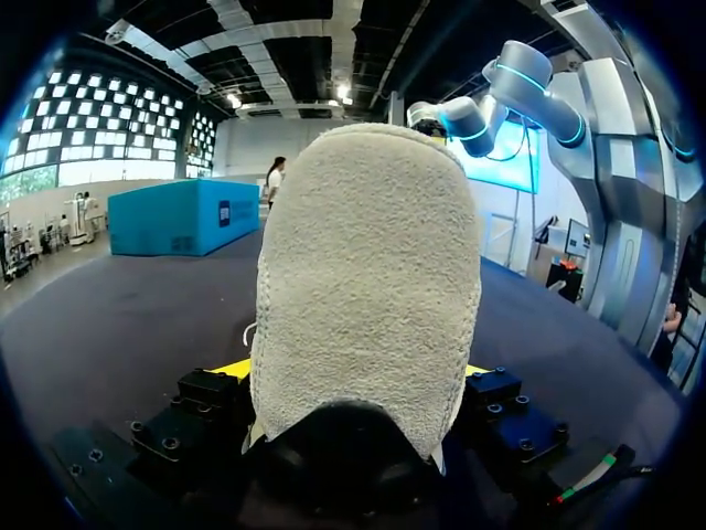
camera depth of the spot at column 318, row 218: 0.067 metres
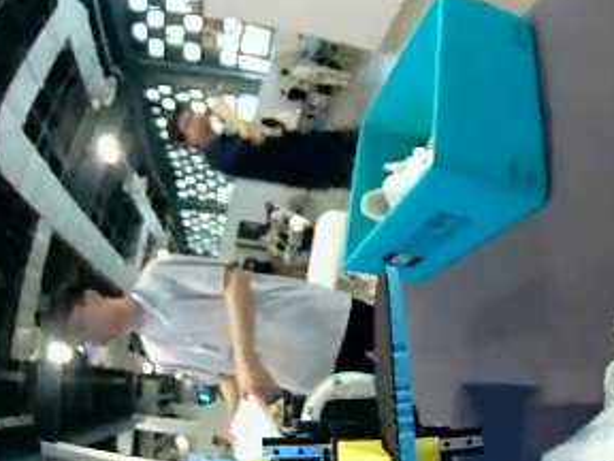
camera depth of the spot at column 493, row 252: 0.519 metres
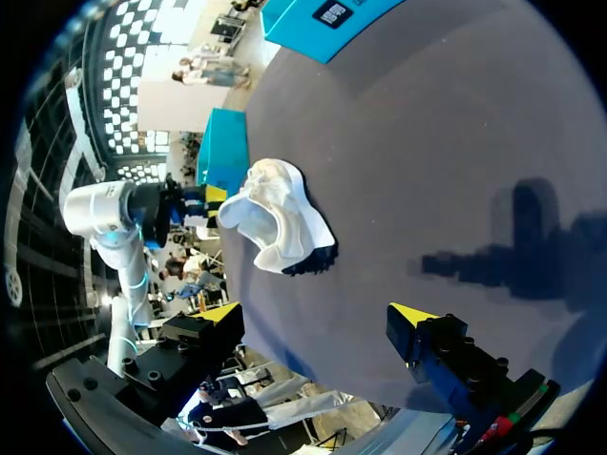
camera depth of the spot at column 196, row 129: 5.126 metres
